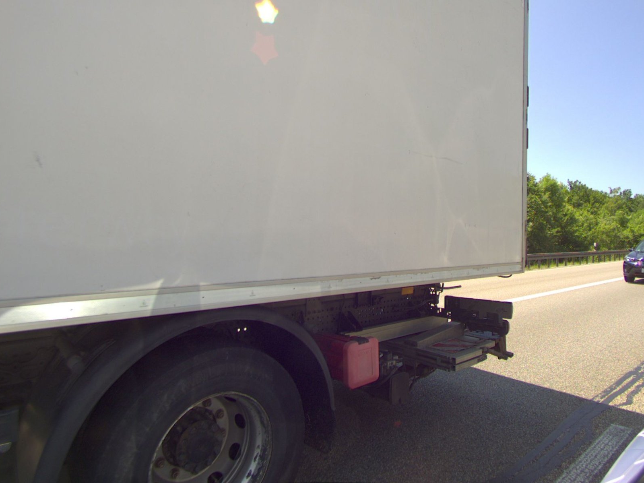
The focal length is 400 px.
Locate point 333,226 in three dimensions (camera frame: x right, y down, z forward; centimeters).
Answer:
(7, -8, 218)

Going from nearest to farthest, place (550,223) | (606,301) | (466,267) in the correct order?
1. (466,267)
2. (606,301)
3. (550,223)

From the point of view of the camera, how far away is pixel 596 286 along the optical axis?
12490 millimetres

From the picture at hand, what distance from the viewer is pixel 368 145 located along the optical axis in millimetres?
2322

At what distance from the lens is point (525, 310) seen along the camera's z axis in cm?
835

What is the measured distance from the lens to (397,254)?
8.27 ft

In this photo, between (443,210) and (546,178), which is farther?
(546,178)

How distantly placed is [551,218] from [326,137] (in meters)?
39.8

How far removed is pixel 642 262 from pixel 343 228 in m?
16.3

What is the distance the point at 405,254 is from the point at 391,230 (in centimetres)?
22

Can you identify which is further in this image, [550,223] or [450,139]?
[550,223]

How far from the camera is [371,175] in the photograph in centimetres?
224

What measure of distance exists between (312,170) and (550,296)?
10.5 m

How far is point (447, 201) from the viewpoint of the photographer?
2850 millimetres

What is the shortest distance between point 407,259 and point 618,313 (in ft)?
25.8

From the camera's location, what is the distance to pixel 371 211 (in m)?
2.21

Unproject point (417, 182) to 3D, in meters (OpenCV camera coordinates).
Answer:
(0.64, -0.38, 2.65)

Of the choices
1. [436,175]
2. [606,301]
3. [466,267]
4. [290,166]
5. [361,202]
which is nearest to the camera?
[290,166]

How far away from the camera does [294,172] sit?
1885 millimetres

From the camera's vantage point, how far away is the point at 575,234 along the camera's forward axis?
4294 cm

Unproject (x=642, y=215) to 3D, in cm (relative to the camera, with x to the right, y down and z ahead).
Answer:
(5807, -453, 7086)

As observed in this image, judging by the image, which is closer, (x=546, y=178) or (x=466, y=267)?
(x=466, y=267)

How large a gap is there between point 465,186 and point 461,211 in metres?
0.19
